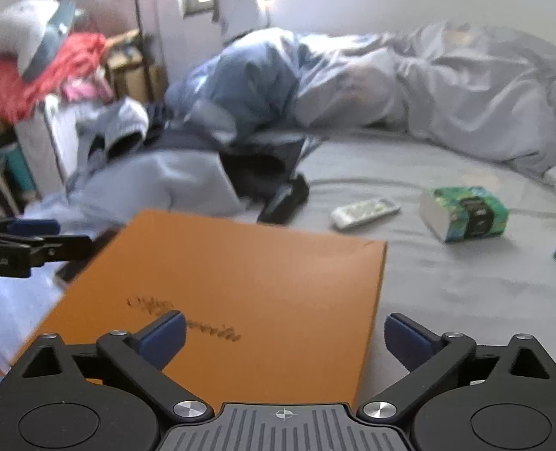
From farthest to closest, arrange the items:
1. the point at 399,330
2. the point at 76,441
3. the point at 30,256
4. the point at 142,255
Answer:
the point at 142,255, the point at 30,256, the point at 399,330, the point at 76,441

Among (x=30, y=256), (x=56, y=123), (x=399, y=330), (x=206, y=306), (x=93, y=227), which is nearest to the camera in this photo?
(x=399, y=330)

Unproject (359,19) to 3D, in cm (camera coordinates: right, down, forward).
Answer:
(31.0, -80.7, 104.9)

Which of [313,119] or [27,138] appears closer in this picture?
[313,119]

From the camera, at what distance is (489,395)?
2.04 inches

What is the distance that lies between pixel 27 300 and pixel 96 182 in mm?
292

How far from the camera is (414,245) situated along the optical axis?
1.405ft

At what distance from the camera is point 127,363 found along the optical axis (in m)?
0.070

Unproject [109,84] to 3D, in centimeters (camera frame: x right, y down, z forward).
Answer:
(-74.1, -62.7, 119.2)

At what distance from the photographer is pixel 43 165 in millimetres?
1041

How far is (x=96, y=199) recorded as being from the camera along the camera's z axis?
1.908 feet

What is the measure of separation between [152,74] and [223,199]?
3.802 ft

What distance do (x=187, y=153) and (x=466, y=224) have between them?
1.577 feet

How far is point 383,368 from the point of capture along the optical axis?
0.280m

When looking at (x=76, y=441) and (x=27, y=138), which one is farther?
(x=27, y=138)

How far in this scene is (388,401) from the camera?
58 mm

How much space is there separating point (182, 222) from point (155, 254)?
5.0 cm

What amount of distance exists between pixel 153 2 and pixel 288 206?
1.452 metres

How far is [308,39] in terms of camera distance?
960 mm

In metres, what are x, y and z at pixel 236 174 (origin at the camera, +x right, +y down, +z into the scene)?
(-0.074, -0.093, 0.577)

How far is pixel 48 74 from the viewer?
0.871 m

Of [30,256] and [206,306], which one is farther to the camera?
[206,306]

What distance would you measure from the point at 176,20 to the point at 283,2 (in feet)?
1.778
